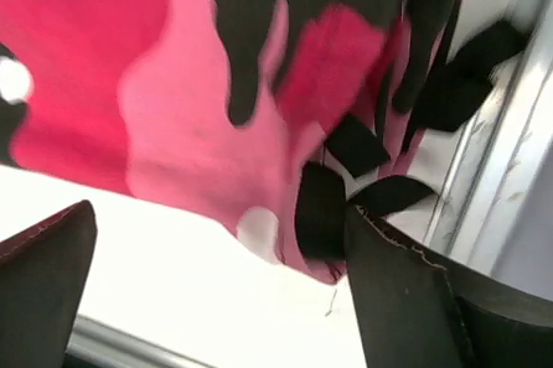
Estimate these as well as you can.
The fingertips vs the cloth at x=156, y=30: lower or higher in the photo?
lower
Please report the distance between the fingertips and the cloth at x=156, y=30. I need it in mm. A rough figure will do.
around 80 mm
